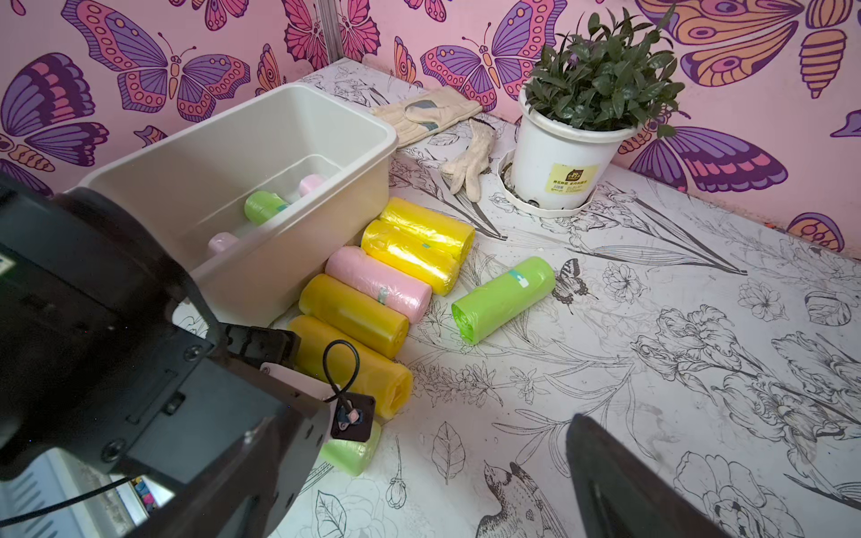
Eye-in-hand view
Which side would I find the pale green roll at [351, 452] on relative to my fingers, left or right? left
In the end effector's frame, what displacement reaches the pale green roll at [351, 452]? Left 66 mm, then down 176 mm, then forward 111 mm.
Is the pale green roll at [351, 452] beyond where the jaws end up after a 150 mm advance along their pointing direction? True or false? False.
